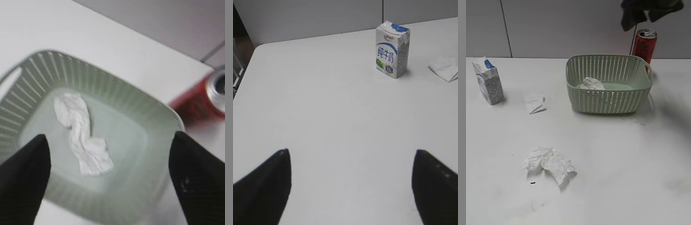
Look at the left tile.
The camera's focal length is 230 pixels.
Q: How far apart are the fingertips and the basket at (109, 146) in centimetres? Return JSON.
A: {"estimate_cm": 23.4}
